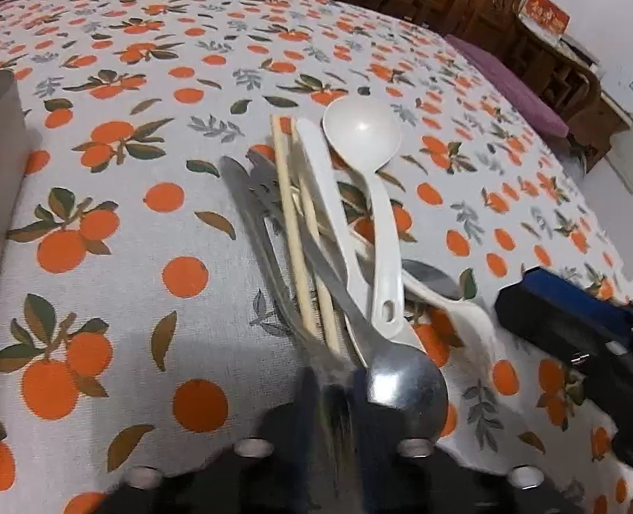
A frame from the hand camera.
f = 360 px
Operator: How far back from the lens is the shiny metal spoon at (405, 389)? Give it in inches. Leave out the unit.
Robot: 5.3
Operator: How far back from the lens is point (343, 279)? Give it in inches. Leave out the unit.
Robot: 6.5
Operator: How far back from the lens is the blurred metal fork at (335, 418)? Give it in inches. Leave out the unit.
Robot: 4.9
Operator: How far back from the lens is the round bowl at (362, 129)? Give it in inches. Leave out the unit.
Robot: 9.1
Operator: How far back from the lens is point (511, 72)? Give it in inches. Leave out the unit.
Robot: 43.7
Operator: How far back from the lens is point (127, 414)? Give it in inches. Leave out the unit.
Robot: 4.4
